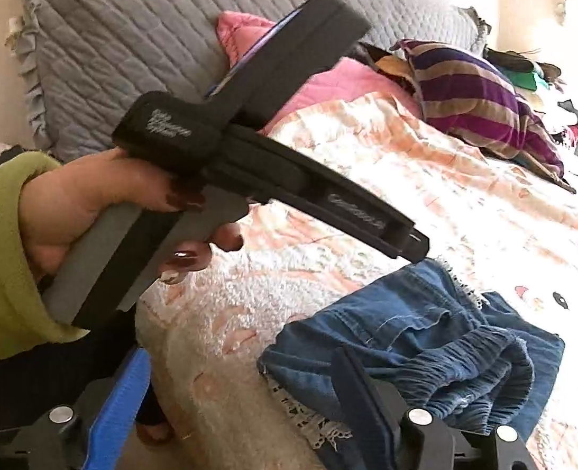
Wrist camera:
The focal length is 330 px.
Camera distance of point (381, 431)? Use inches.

2.8

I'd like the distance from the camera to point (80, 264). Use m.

0.127

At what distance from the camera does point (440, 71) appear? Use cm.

67.9

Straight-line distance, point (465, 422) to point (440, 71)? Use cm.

79.1

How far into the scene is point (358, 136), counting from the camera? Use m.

0.630

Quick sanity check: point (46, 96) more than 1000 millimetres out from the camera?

no

